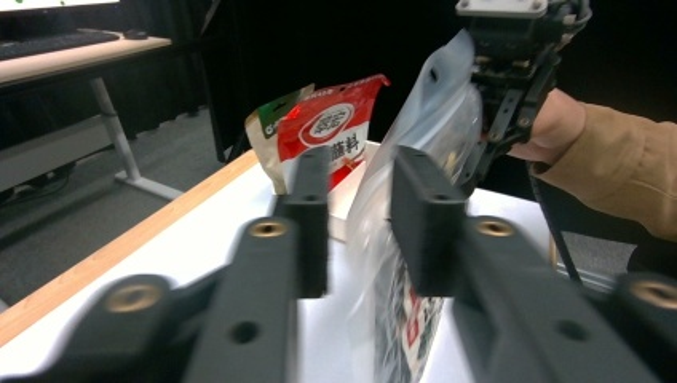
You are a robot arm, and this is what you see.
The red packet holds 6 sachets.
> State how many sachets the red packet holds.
The red packet holds 6 sachets.
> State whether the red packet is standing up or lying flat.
The red packet is standing upright, leaning slightly.
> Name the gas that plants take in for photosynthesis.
carbon dioxide
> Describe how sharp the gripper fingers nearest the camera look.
The nearest gripper fingers are blurry and out of focus.
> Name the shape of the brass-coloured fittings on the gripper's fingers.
round, like rings
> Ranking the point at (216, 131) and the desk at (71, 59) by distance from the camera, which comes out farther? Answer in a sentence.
Between the point at (216, 131) and the desk at (71, 59), the greater distance from the camera belongs to the point at (216, 131).
